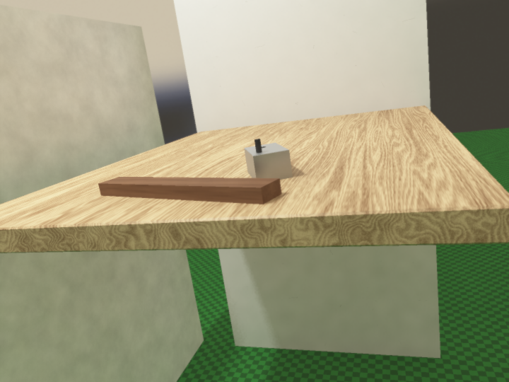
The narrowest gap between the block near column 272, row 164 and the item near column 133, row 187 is 3 centimeters.
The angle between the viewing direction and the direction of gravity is 76 degrees.
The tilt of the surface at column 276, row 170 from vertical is 0 degrees.
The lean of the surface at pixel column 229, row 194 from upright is 0 degrees.
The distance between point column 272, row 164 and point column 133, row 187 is 17 centimeters.
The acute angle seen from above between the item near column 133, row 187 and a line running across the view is 35 degrees.
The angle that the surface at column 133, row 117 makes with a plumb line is 0 degrees.
